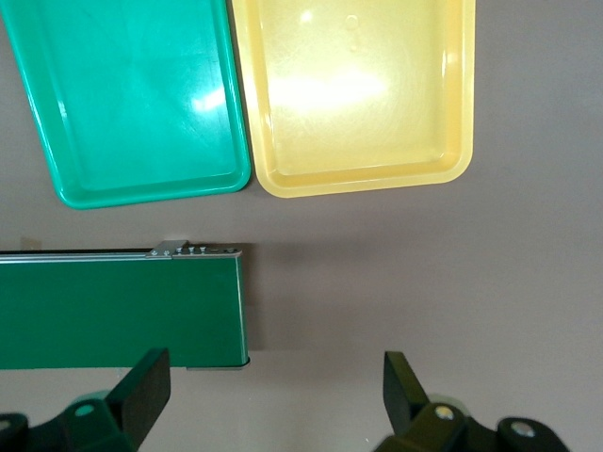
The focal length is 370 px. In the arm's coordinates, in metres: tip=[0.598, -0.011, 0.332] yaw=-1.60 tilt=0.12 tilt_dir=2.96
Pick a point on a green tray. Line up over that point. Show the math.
Green tray: at (130, 80)
Spot straight below the gripper: (297, 214)
Error right in the image ≈ -0.203 m
Error up in the image ≈ 0.173 m
Image right, in the arm's axes = (cos(yaw), sin(yaw)) = (cos(-1.60), sin(-1.60)) = (-0.029, -1.000)
Image up, in the arm's axes = (-sin(yaw), cos(yaw)) = (1.000, -0.029)
Move = error right * image right + error up * image up = -0.203 * (-0.029, -1.000) + 0.173 * (1.000, -0.029) = (0.179, 0.198) m
Goal = tip + move = (0.598, -0.011) + (0.179, 0.198) = (0.777, 0.187) m
Distance to move = sqrt(0.179^2 + 0.198^2) = 0.267 m
Lined up already (within 0.02 m)? 0.267 >= 0.02, so no
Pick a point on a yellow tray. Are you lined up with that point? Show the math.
Yellow tray: at (359, 87)
Spot straight below the gripper: (297, 214)
Error right in the image ≈ 0.079 m
Error up in the image ≈ 0.160 m
Image right, in the arm's axes = (cos(yaw), sin(yaw)) = (cos(-1.60), sin(-1.60)) = (-0.029, -1.000)
Image up, in the arm's axes = (-sin(yaw), cos(yaw)) = (1.000, -0.029)
Move = error right * image right + error up * image up = 0.079 * (-0.029, -1.000) + 0.160 * (1.000, -0.029) = (0.158, -0.084) m
Goal = tip + move = (0.598, -0.011) + (0.158, -0.084) = (0.756, -0.095) m
Distance to move = sqrt(0.158^2 + (-0.084)^2) = 0.179 m
Lined up (within 0.02 m)? 0.179 >= 0.02, so no
